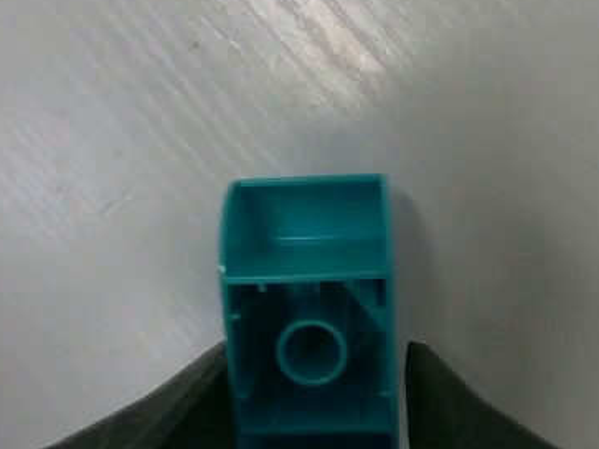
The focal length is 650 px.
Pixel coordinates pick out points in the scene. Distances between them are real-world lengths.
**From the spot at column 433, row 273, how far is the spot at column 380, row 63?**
5.0cm

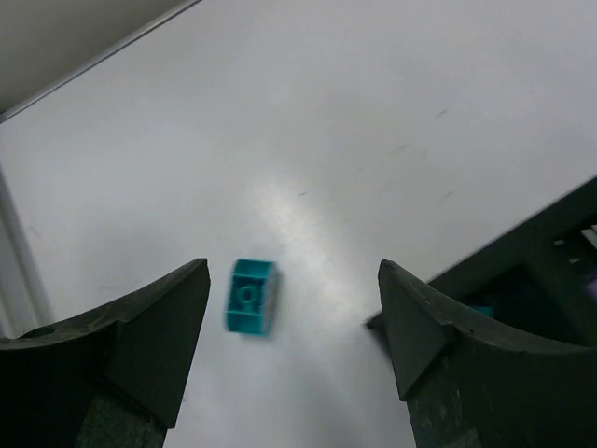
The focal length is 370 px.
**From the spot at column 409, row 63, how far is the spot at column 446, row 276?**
27.3cm

